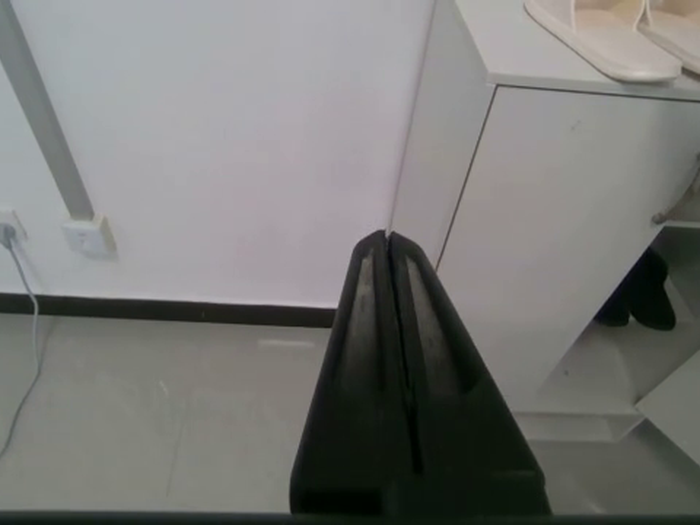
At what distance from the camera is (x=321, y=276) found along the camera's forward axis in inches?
43.20

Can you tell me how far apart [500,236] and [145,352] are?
909mm

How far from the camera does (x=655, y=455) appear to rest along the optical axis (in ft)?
3.626

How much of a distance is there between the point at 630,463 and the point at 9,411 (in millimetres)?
1405

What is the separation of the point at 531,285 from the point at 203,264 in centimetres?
70.6

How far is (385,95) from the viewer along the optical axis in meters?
0.783

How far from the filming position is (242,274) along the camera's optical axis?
1093 millimetres

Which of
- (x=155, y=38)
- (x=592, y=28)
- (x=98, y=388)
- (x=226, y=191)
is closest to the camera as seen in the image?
(x=592, y=28)

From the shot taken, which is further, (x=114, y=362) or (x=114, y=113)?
(x=114, y=362)

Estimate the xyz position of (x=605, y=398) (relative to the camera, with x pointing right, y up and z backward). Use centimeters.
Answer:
(54.8, -29.2, -100.9)

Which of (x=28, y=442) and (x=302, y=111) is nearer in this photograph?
(x=302, y=111)

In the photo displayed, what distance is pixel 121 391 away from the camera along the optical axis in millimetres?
1072

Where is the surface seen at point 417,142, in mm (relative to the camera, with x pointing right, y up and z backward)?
(105, 188, -745)

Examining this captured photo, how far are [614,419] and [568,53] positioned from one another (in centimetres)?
92.1

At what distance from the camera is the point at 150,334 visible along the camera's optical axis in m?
1.169

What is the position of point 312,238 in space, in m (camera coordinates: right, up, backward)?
(-0.080, 0.051, -1.012)

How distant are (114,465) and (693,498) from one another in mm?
1270

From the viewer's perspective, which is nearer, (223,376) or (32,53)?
(32,53)

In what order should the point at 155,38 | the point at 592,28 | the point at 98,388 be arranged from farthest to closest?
the point at 98,388 → the point at 155,38 → the point at 592,28

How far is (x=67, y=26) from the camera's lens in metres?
0.697

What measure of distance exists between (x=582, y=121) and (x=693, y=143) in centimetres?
13.5

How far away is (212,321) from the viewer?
3.920 ft

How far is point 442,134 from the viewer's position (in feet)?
1.967
